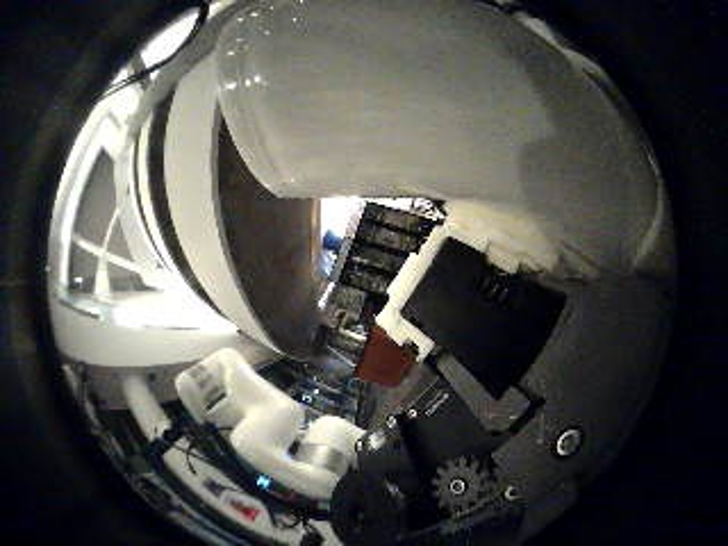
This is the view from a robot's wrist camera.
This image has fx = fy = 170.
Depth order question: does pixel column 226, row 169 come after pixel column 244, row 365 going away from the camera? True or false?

true

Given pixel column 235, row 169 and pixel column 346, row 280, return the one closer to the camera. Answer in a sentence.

Of pixel column 235, row 169 and pixel column 346, row 280, the shallower in depth is pixel column 235, row 169.

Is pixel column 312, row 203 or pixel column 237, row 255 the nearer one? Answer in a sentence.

Depth-wise, of pixel column 312, row 203 and pixel column 237, row 255, the nearer is pixel column 237, row 255.

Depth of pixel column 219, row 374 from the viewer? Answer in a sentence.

The estimated depth of pixel column 219, row 374 from the camera is 0.261 metres.

